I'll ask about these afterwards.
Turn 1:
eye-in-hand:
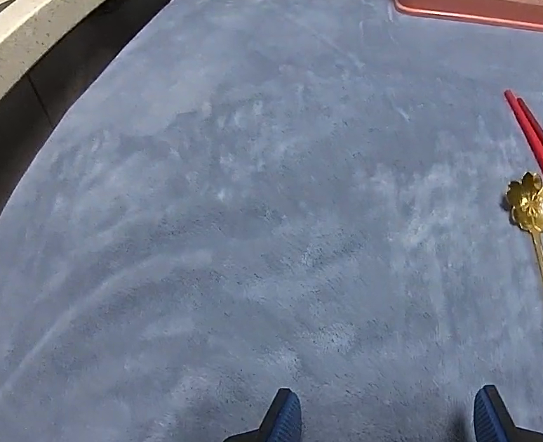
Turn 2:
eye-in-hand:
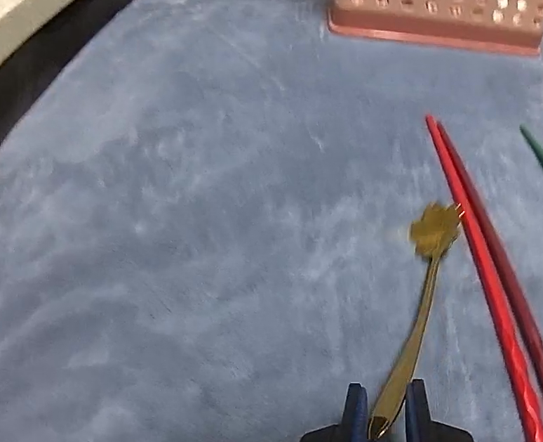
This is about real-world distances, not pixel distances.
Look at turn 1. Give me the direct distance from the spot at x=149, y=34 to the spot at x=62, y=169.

0.163m

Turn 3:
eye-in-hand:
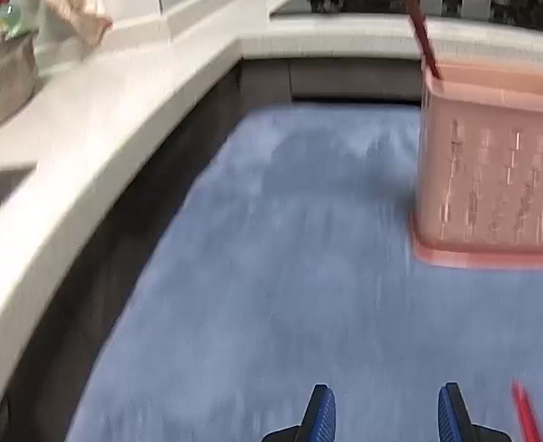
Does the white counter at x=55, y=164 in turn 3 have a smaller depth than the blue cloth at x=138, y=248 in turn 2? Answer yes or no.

No

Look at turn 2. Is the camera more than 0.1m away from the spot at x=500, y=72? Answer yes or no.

Yes

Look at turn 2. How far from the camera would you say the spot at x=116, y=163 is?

0.242m

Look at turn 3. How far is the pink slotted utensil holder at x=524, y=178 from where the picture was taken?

0.252m

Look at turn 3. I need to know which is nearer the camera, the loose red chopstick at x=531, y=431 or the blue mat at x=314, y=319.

The loose red chopstick

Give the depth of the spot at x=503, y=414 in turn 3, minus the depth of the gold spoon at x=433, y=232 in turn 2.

0.034m

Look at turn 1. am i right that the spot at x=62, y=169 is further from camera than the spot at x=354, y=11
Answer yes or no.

No

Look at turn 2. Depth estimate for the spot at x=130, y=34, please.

0.356m

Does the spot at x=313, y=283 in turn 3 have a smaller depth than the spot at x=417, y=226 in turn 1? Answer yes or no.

No

